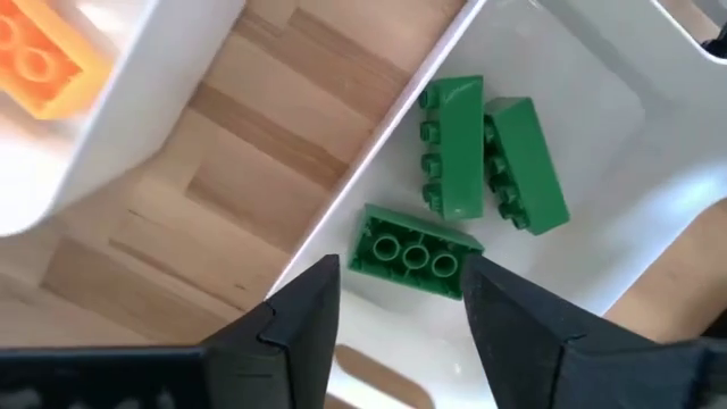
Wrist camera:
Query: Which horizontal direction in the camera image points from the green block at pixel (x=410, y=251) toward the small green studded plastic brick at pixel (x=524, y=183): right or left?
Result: right
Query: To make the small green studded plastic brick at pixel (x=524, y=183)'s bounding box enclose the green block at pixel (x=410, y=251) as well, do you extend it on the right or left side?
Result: left
